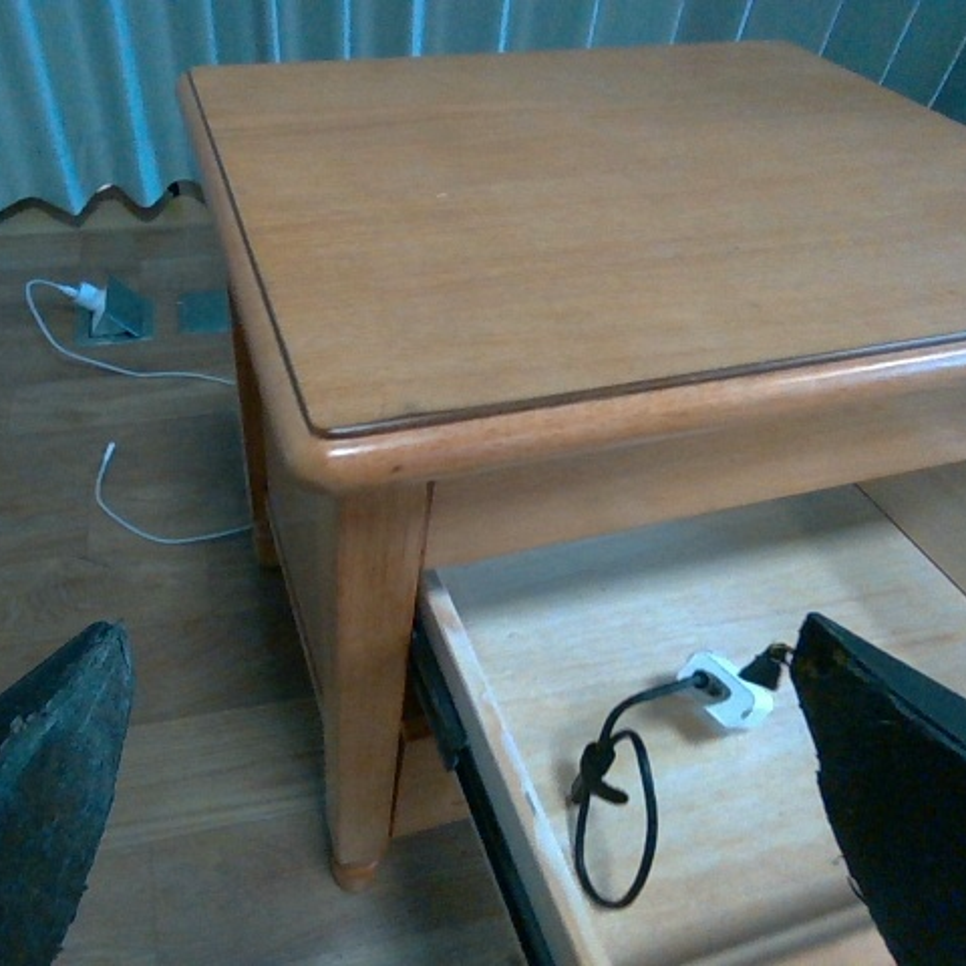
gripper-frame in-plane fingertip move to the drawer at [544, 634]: 9 centimeters to the right; 23 centimeters down
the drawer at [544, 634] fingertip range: 37 centimeters
